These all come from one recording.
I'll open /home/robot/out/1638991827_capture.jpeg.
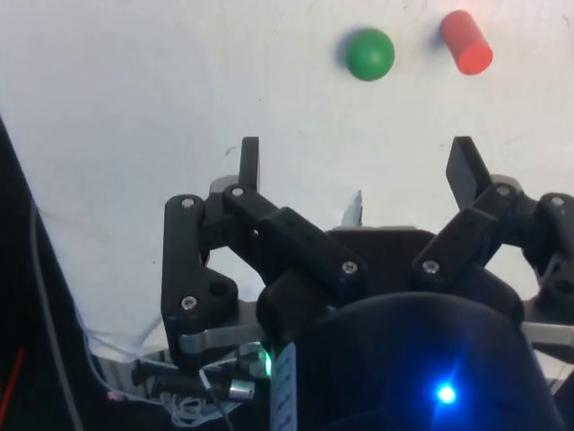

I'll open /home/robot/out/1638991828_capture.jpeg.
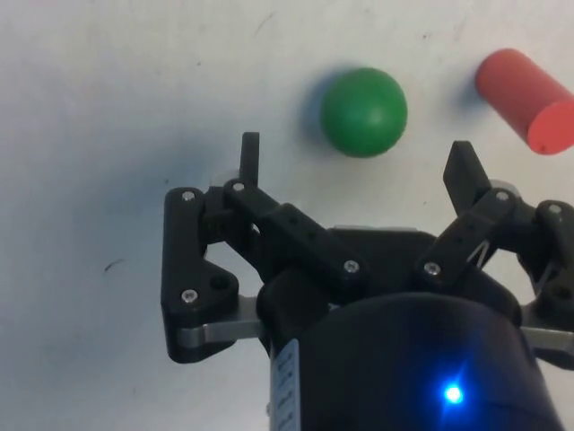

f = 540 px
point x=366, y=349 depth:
11.1 centimeters
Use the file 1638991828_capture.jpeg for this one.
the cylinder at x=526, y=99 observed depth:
25.5 centimeters
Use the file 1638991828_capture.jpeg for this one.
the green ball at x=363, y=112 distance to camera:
25.8 centimeters
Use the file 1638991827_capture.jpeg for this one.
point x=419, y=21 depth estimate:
48.5 centimeters
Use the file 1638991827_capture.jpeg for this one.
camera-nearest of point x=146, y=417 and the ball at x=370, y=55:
the ball at x=370, y=55
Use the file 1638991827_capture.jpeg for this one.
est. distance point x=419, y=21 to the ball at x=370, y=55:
6.0 centimeters
